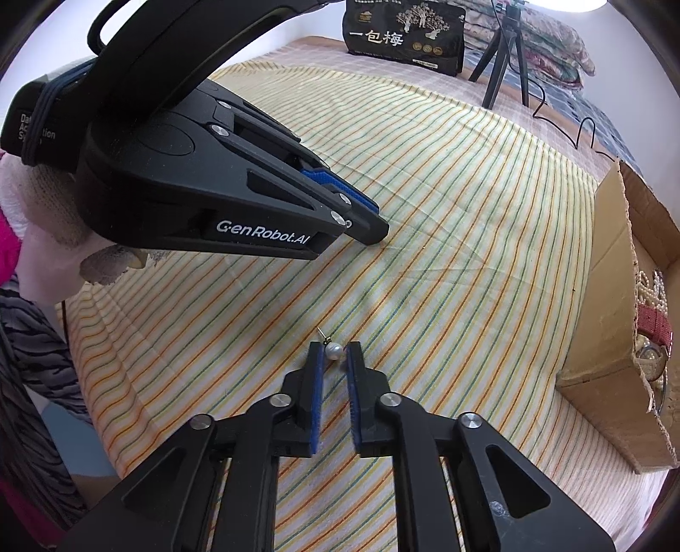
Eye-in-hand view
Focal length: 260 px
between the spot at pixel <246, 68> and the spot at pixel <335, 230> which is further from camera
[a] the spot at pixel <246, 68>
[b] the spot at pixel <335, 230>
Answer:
a
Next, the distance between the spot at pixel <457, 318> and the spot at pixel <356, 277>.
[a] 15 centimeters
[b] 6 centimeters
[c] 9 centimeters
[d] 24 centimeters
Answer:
b
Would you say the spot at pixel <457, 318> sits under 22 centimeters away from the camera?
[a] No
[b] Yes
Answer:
b
